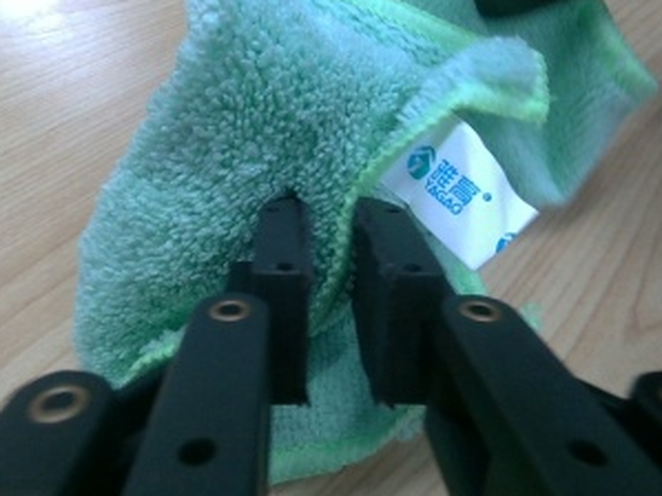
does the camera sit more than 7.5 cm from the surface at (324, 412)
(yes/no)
Yes.
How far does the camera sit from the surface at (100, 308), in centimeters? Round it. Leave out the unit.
10
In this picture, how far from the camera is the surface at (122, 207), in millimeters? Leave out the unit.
93
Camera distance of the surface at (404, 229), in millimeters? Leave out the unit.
93
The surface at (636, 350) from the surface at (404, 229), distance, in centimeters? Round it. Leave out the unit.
9
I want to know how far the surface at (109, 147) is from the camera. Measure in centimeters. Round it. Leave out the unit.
16
